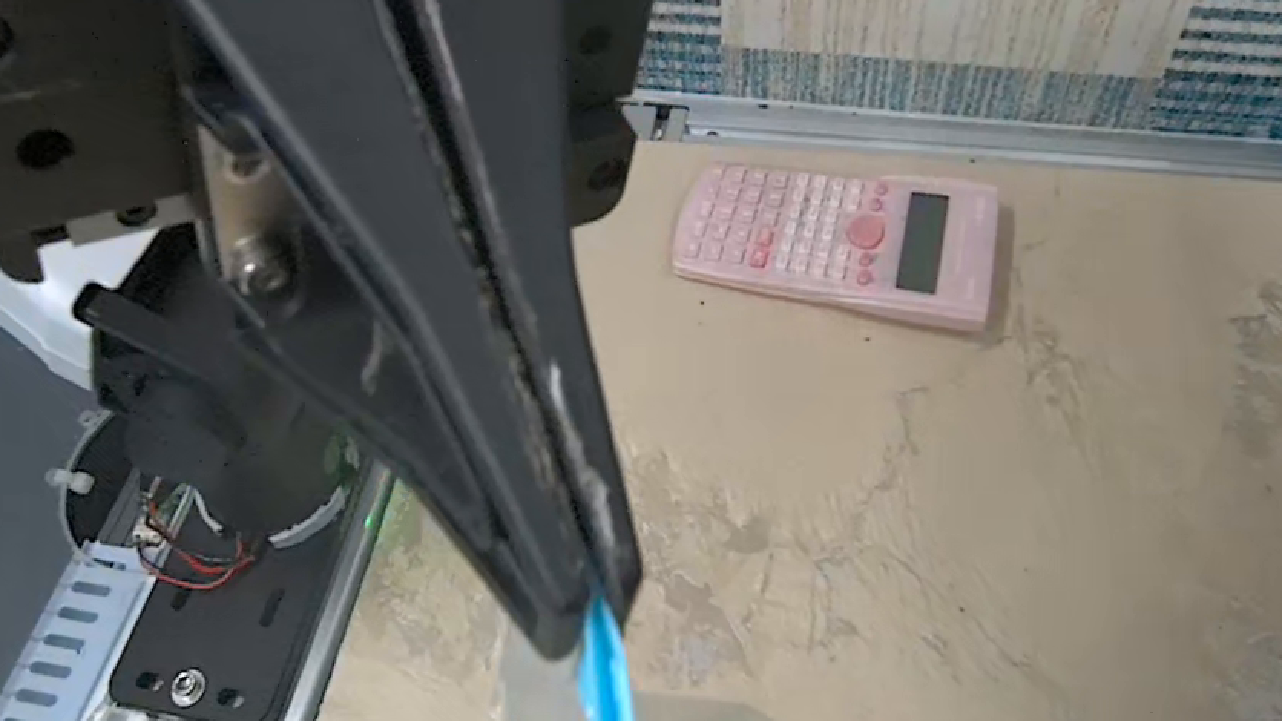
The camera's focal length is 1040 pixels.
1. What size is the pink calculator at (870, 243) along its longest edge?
6.1 in.
